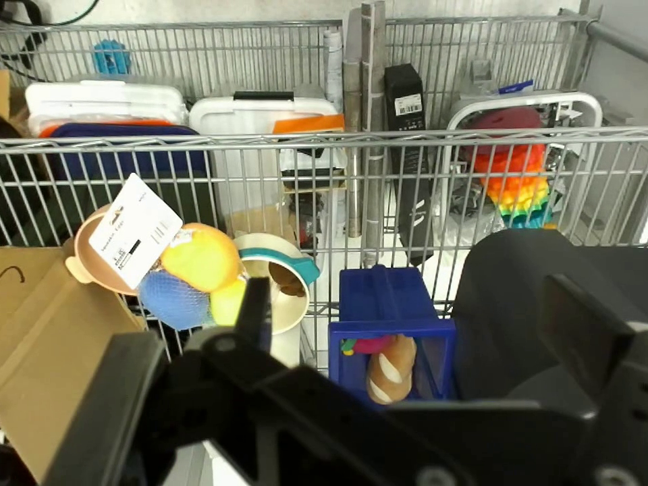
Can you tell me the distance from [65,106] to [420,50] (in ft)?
2.361

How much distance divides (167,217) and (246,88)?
0.700m

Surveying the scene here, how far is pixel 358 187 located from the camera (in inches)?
46.09

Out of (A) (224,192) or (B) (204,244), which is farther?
(A) (224,192)

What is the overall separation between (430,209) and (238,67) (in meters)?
0.528

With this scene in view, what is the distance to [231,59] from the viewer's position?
1084 mm

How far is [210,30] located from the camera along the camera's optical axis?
41.48 inches

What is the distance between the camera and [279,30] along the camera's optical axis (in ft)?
3.453

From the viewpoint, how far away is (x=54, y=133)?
0.901 meters

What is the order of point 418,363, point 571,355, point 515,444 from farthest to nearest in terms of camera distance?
point 418,363
point 571,355
point 515,444

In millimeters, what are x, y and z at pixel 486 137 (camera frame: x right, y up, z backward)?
(178, 116, -545)

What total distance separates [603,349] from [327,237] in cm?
96.9

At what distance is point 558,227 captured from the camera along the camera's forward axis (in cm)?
109.5

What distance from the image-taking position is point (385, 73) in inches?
39.98

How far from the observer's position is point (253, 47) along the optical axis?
1064mm

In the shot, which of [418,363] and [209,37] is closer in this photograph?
[418,363]

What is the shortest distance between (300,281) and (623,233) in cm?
72.3

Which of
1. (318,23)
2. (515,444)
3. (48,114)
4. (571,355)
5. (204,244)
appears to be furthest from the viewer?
(318,23)

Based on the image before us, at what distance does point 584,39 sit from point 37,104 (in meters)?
1.091

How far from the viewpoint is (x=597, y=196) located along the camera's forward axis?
102.7 centimetres

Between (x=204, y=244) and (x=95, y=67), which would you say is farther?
(x=95, y=67)

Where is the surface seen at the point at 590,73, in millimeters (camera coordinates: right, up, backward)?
(550, 349, -1028)

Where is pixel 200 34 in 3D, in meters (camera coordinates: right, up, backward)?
(-0.265, 0.446, -1.058)
